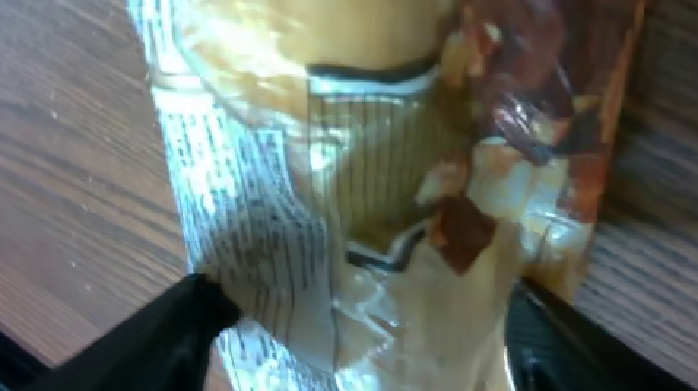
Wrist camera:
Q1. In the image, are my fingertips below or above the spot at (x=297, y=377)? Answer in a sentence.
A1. The fingertips appear above the spot at (x=297, y=377) in the image.

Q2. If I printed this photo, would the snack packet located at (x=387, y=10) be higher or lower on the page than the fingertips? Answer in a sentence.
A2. The snack packet located at (x=387, y=10) is higher in the photo.

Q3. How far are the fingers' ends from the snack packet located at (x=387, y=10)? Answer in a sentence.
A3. The snack packet located at (x=387, y=10) lies roughly 2.4 inches from the fingertips.

